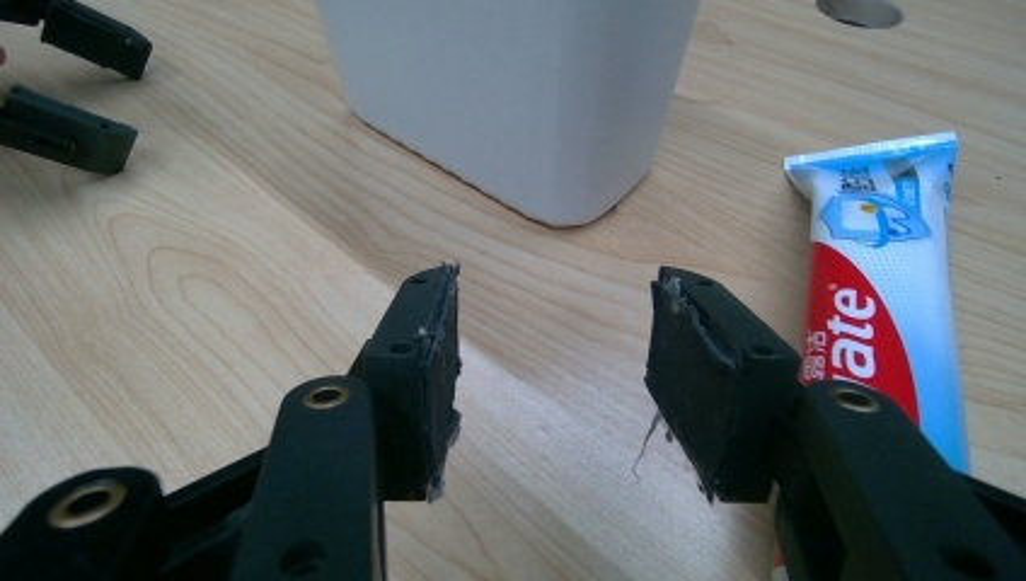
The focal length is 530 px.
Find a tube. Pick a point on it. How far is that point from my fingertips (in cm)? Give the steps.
Where the fingertips would meet: pixel (553, 321), depth ≈ 11.2 cm
Tube: pixel (882, 291), depth ≈ 14.4 cm
Ahead = object depth − fingertip depth = 14.4 − 11.2 = 3.2 cm
Right of the fingertips ≈ 9.3 cm
Down from the fingertips ≈ -0.6 cm
Total distance = √(ahead² + right² + down²) = √(3.2² + 9.3² + (-0.6)²) = 9.9 cm
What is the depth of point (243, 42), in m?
0.295
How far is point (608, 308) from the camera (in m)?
0.181
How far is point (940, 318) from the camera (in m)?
0.142
